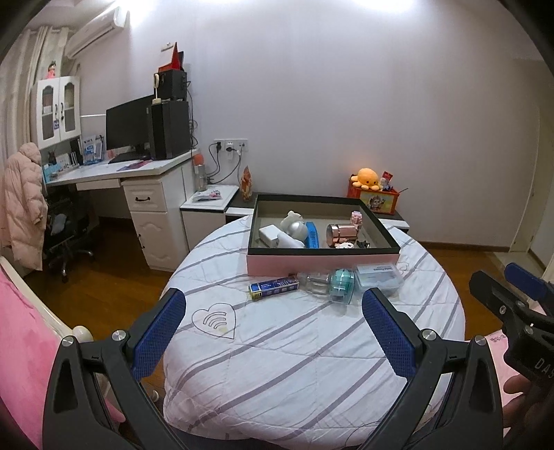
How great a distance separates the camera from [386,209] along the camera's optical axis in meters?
1.299

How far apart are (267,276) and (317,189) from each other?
1248mm

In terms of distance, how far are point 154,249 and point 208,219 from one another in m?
0.426

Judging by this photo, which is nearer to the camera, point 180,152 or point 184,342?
point 184,342

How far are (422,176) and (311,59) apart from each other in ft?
3.947

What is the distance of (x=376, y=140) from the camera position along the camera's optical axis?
50.47 inches

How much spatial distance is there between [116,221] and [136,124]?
46.13 inches

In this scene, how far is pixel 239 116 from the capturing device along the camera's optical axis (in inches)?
51.21

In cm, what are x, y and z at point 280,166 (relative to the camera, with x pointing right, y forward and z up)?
(6.5, 145.3, 43.2)

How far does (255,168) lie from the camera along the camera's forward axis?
147.4 cm

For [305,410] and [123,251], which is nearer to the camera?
[305,410]

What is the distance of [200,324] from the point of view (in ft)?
0.875

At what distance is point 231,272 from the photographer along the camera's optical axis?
36.6cm

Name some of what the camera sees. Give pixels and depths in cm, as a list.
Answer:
- quilt [277,346]: 24.4 cm

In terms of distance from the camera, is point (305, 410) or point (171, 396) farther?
point (171, 396)

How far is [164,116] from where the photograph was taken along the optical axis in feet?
3.348

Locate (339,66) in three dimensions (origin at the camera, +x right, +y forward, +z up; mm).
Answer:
(447, 1060, 1070)

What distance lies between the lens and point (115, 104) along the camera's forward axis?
4.111 feet
